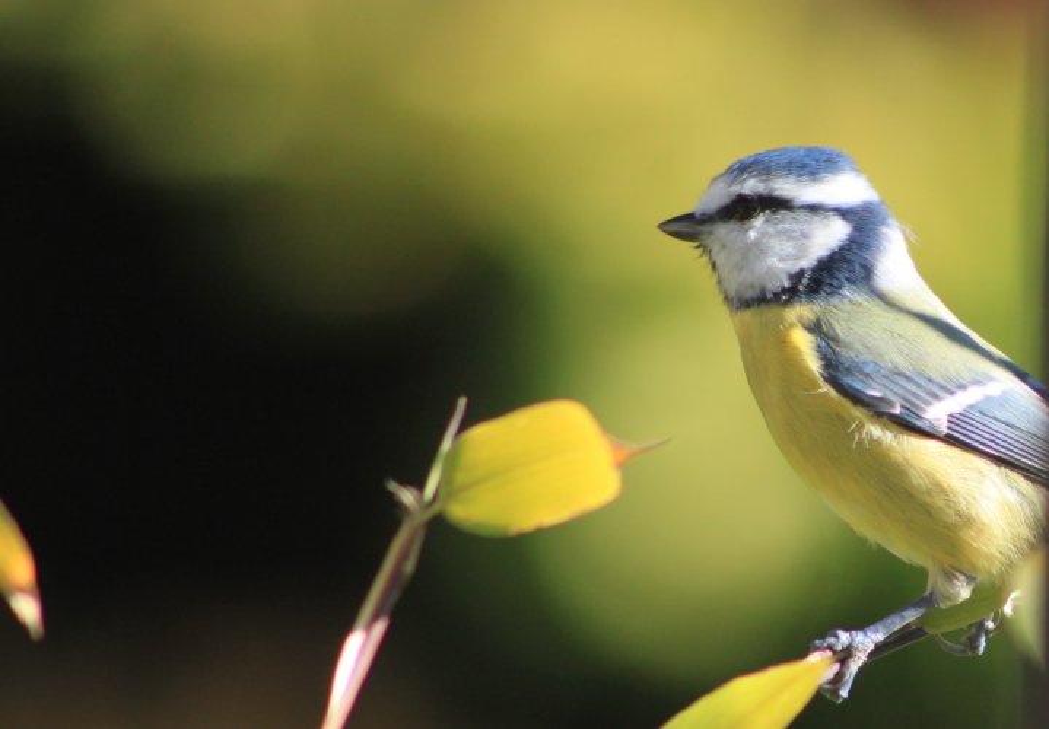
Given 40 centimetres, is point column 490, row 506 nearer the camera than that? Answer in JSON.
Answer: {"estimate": true}
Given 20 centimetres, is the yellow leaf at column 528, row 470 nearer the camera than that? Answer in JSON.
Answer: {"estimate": false}
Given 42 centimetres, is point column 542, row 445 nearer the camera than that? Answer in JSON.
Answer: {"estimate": true}
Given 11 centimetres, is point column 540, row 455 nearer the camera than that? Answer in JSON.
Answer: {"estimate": false}
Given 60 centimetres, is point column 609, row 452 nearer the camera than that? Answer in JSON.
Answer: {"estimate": true}
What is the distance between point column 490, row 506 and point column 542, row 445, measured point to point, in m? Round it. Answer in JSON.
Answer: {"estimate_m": 0.01}
